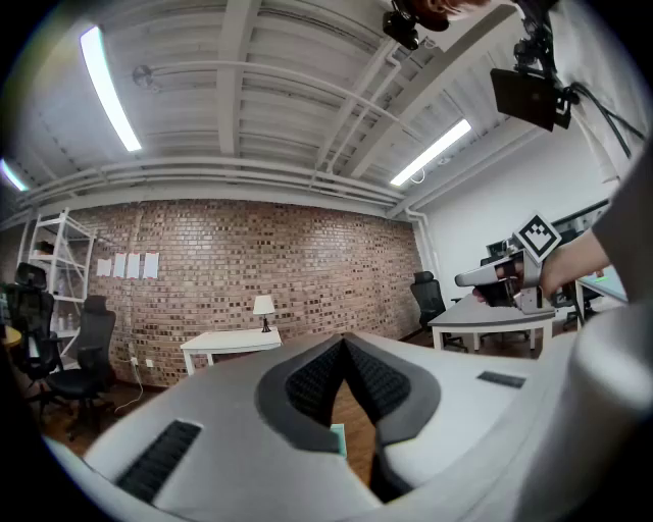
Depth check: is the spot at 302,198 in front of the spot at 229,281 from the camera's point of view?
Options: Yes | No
No
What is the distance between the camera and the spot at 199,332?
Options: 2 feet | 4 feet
4 feet
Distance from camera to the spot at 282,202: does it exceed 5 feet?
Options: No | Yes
Yes
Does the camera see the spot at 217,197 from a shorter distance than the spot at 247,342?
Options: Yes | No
No
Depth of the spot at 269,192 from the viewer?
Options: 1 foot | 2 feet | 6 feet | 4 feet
6 feet
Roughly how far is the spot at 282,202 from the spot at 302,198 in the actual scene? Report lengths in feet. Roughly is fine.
1 foot
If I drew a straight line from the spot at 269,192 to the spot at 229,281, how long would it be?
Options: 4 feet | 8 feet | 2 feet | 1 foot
4 feet
